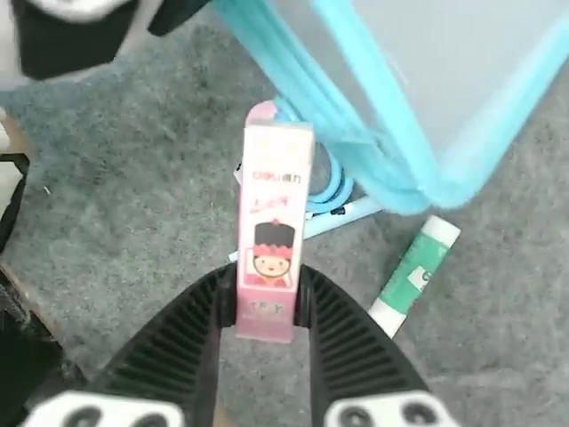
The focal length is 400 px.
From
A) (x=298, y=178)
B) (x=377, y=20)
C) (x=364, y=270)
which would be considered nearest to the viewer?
(x=298, y=178)

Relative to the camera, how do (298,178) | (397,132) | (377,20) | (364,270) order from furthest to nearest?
(364,270), (377,20), (397,132), (298,178)

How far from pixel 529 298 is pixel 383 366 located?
0.715 feet

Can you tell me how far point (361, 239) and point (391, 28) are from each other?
12.0 cm

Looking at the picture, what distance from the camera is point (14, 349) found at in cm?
22.4

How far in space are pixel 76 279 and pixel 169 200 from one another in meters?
0.071

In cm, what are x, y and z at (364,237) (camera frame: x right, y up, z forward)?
(4.4, -1.4, 24.4)

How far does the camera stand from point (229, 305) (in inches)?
4.70

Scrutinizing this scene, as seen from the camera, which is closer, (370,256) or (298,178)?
(298,178)

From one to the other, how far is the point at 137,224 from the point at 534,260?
0.808ft

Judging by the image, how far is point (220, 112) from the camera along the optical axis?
22.6 centimetres

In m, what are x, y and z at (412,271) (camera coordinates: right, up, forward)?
(0.070, -0.034, 0.234)

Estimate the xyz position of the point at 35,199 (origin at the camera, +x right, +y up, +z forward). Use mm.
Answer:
(-143, 8, 224)

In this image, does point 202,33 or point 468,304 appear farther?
point 468,304

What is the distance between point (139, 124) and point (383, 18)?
5.74 inches

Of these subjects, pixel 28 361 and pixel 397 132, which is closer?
pixel 397 132

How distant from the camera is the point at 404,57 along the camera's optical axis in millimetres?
222

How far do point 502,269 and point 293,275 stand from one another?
0.632ft

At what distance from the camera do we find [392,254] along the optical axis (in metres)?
0.248

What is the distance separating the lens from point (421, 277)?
0.234 meters

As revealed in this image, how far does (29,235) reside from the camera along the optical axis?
226mm

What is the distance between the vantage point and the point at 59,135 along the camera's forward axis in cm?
22.0

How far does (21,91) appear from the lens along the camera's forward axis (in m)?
0.215
